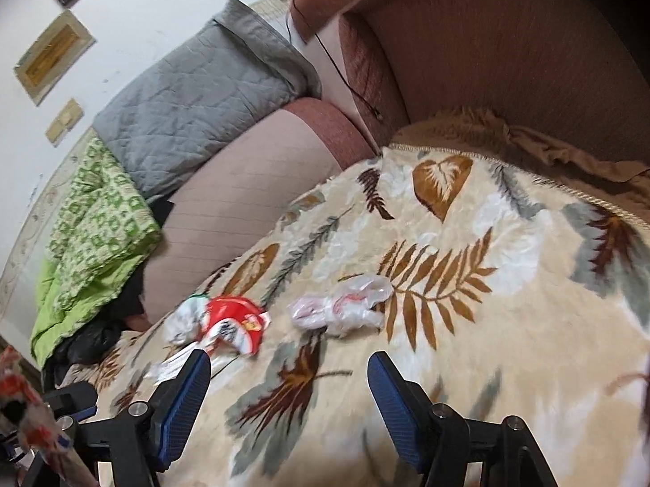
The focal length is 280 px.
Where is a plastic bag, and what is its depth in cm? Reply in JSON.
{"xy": [340, 308], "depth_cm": 23.1}
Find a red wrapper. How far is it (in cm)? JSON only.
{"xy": [232, 319], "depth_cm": 32.0}
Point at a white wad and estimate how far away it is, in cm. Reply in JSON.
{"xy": [184, 322], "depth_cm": 41.7}
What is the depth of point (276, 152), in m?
0.57
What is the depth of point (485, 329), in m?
0.17
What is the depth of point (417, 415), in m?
0.07
